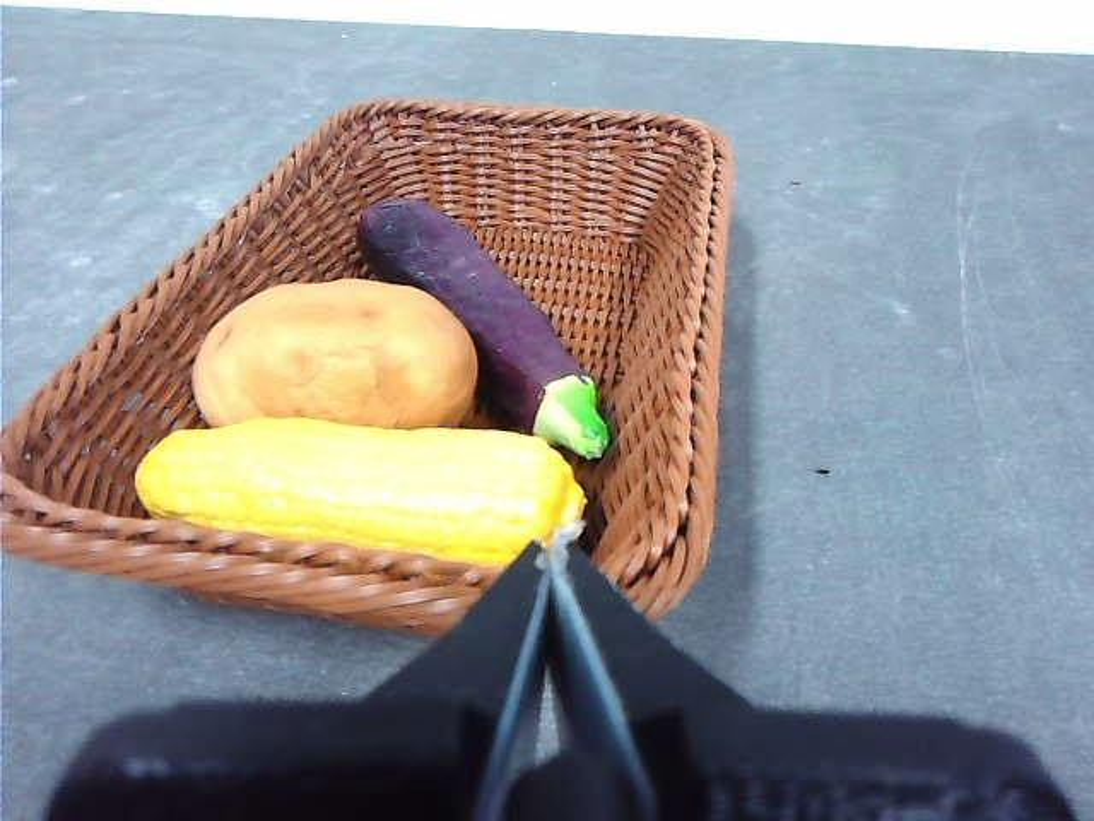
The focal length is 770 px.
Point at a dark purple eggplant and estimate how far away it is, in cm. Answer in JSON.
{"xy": [481, 317], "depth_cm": 28.1}
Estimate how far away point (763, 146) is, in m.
0.500
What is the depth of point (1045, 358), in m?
0.336
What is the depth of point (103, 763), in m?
0.052
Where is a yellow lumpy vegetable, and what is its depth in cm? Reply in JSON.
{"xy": [364, 486], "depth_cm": 21.4}
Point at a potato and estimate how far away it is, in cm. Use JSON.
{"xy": [335, 351], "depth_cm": 23.4}
